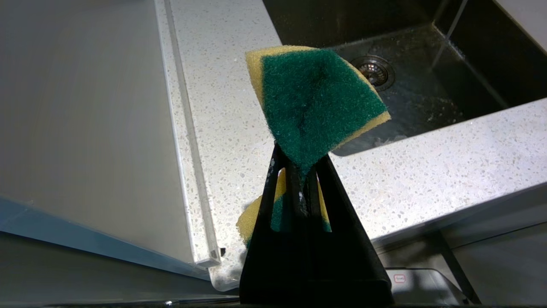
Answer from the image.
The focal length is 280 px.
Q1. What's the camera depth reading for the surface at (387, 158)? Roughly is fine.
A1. 32 centimeters.

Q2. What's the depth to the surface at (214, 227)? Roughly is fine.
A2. 30 centimeters.

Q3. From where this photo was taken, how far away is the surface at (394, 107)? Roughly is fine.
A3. 53 centimeters.

